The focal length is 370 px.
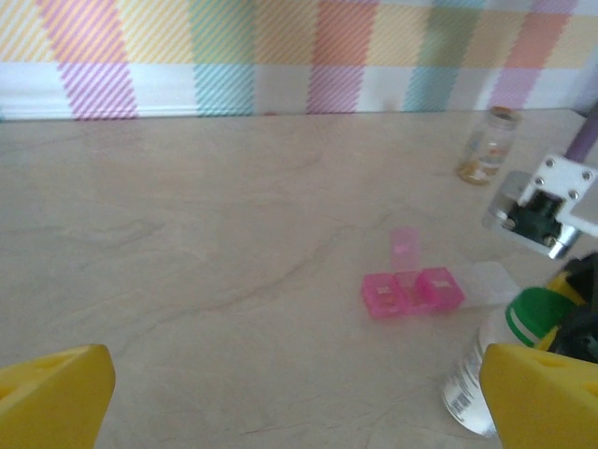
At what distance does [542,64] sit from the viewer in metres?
0.66

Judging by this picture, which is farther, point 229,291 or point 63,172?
point 63,172

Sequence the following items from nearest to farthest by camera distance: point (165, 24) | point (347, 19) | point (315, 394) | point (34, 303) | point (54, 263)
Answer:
point (315, 394) < point (34, 303) < point (54, 263) < point (165, 24) < point (347, 19)

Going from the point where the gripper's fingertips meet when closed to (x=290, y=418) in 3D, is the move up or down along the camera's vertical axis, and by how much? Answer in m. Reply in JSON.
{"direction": "down", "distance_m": 0.100}

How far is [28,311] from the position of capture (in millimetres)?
297

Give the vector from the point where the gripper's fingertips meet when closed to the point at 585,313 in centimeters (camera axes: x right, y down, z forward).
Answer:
(13.2, 0.5, 7.2)

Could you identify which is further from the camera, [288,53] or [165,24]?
[288,53]

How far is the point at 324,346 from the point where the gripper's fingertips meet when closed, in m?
0.22

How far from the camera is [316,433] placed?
25.1 cm

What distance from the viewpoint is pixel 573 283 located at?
0.21 metres

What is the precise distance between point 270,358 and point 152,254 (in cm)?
15.5

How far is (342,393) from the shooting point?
27.3 cm

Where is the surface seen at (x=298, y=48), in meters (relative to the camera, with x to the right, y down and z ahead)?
(0.007, -0.261, 0.537)

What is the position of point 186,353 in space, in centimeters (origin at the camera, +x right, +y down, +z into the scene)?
(-8.4, 9.9, 28.4)

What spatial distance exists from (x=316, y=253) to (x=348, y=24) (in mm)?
360

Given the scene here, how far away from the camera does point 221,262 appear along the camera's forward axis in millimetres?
355

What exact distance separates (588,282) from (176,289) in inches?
11.72

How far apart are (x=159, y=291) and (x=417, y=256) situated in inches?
10.18

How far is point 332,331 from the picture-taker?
311 millimetres

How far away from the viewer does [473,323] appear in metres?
0.33

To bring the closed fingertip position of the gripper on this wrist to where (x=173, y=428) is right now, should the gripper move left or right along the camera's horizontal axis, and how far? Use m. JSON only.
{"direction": "left", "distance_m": 0.082}

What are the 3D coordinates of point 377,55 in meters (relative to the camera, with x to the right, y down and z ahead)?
(0.131, -0.266, 0.572)

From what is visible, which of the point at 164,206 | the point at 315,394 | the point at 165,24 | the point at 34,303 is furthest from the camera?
the point at 165,24

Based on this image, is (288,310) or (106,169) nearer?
(288,310)

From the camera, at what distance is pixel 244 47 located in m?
0.52

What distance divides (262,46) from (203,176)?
0.22 meters

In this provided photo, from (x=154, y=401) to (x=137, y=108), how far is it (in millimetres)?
432
